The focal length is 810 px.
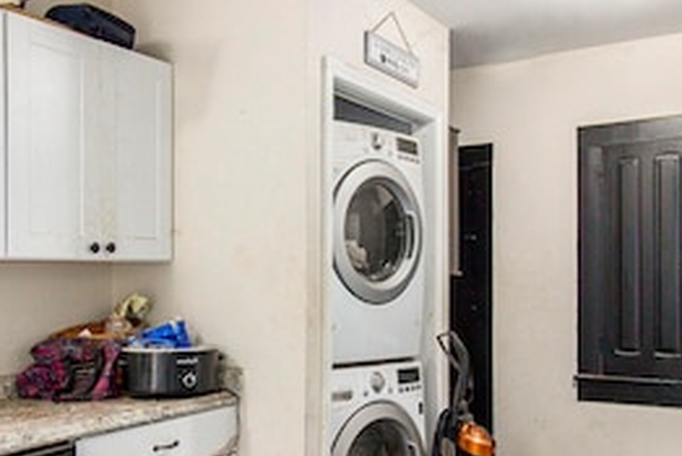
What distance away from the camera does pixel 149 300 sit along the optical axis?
3.13 metres

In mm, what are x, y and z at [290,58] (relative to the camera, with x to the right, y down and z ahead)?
(-184, -572, 2851)

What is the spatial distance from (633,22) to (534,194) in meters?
0.95

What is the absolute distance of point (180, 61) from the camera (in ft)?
10.3

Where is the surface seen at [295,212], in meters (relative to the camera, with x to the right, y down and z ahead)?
(-0.16, -0.05, 2.80)

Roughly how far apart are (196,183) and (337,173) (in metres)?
0.53

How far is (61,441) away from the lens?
2.16m

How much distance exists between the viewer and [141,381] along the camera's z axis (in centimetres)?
265

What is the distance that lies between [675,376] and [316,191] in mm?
2187

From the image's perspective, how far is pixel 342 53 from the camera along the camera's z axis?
3.07 m

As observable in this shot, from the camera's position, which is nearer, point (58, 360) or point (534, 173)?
point (58, 360)

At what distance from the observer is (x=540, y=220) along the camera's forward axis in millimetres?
4420

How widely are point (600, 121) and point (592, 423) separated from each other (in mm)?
1525

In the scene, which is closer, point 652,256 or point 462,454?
point 462,454

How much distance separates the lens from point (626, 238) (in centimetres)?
415

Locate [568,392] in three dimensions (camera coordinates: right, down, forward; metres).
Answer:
(1.16, 0.86, 4.27)

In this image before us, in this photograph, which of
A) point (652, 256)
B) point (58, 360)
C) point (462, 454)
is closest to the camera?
point (58, 360)

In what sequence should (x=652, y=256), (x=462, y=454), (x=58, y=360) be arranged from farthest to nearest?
1. (x=652, y=256)
2. (x=462, y=454)
3. (x=58, y=360)

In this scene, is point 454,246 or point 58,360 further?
point 454,246

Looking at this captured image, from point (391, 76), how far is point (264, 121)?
2.37 feet

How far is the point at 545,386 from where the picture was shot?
4.33 meters

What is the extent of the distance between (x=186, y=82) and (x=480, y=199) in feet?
6.70

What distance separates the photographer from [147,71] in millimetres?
3003
